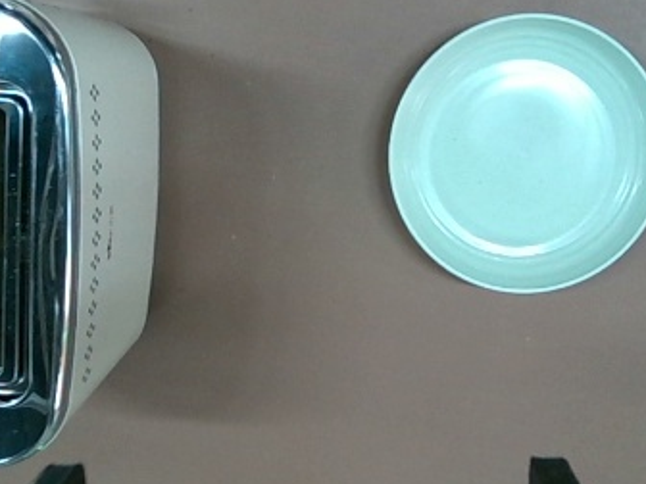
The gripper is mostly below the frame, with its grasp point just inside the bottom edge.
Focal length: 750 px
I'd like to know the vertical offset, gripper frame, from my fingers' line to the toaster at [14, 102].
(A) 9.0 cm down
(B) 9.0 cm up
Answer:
B
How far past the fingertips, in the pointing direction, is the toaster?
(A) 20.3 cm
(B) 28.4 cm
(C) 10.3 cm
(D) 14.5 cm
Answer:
A
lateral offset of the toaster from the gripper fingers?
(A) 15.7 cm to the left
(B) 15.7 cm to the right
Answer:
A
